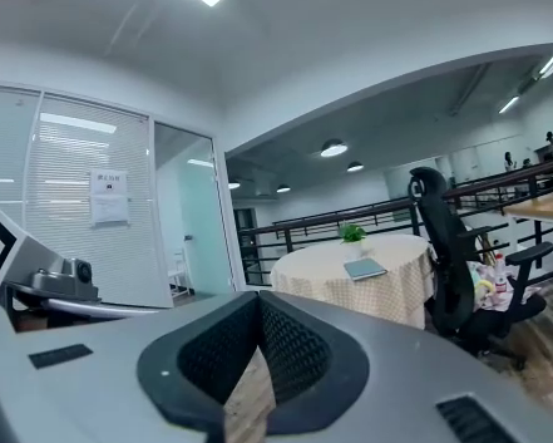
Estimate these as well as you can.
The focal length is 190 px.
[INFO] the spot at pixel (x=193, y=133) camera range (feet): 7
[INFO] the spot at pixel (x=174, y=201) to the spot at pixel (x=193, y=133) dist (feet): 4
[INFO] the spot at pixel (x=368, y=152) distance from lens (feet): 17
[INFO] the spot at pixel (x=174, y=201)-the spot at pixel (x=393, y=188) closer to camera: spot at pixel (x=174, y=201)
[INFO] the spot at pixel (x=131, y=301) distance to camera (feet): 4
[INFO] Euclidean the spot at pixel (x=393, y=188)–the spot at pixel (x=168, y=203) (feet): 20
